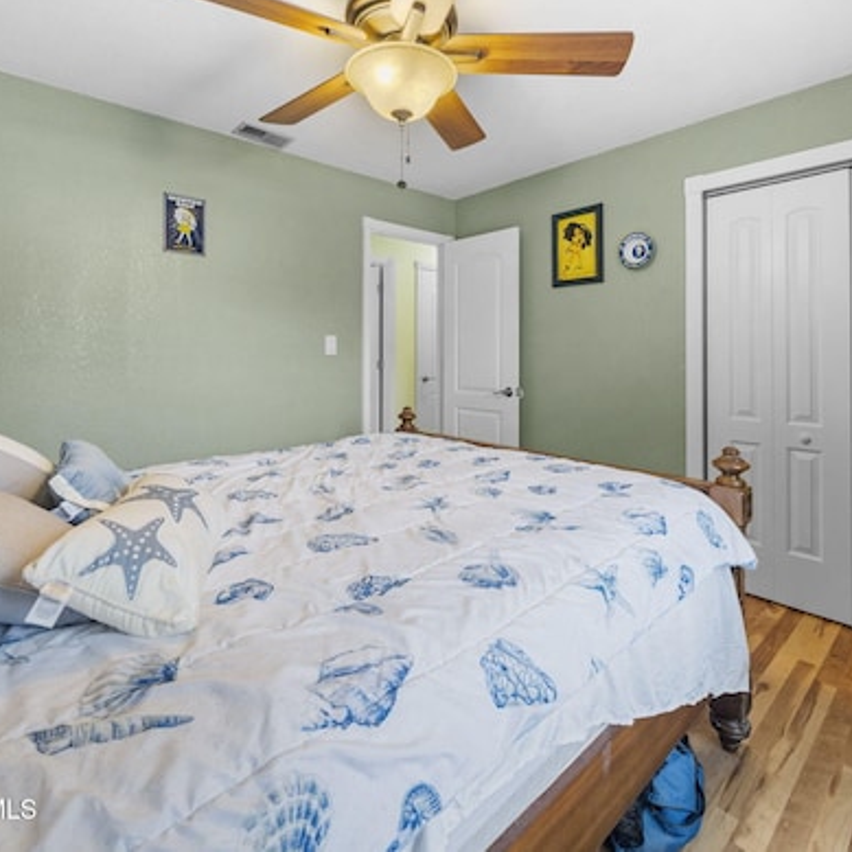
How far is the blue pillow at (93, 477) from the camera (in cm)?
122.0
